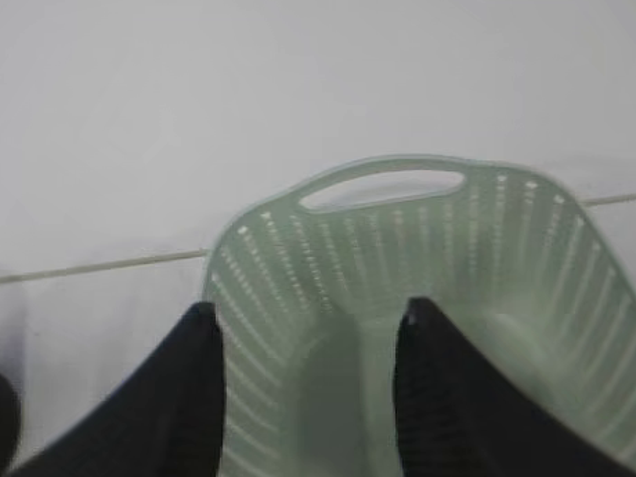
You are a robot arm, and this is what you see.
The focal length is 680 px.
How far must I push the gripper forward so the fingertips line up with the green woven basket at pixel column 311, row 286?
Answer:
165mm
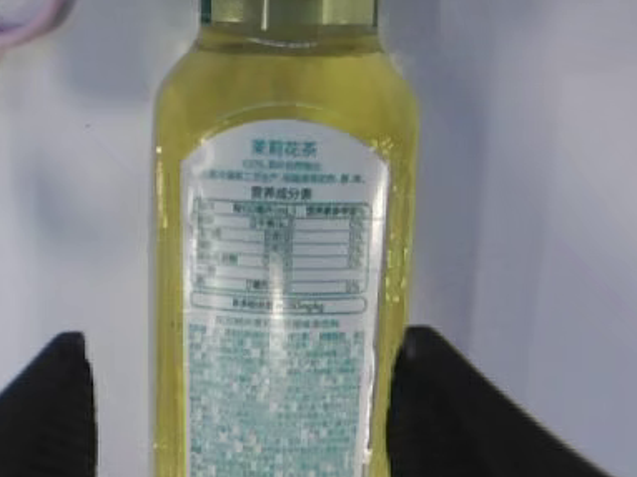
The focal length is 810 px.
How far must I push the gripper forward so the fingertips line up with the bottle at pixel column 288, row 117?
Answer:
56mm
